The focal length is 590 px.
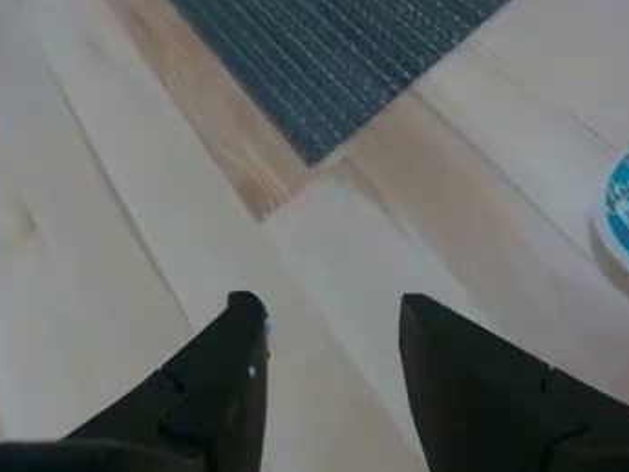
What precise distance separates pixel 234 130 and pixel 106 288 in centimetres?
8.5

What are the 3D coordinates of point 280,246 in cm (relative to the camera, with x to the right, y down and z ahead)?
(-1.3, 0.4, 22.4)

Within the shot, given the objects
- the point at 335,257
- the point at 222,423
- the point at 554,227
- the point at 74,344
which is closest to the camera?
the point at 222,423

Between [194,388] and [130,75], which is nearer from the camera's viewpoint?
[194,388]

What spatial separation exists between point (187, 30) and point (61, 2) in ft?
0.320

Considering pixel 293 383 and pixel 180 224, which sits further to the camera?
pixel 180 224

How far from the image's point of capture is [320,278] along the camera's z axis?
0.214 metres

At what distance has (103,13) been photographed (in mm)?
304

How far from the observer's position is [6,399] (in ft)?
0.796

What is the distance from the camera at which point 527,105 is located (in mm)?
210

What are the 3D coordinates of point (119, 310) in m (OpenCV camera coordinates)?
(-0.080, 0.030, 0.238)

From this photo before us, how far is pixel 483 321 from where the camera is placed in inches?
7.53

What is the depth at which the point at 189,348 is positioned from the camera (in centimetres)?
8.1

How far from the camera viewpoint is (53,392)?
0.775 feet

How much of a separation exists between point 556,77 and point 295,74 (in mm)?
101

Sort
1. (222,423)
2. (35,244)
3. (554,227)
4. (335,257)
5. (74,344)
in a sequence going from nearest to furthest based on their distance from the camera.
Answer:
(222,423)
(554,227)
(335,257)
(74,344)
(35,244)

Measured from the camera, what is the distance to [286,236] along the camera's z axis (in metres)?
0.224

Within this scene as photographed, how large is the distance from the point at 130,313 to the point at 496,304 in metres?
0.139

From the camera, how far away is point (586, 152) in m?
0.198

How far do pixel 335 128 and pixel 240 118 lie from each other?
0.044m

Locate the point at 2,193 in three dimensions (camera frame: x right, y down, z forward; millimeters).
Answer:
(-155, -21, 285)

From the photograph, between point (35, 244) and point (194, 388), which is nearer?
point (194, 388)

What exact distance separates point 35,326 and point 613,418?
24.1 centimetres
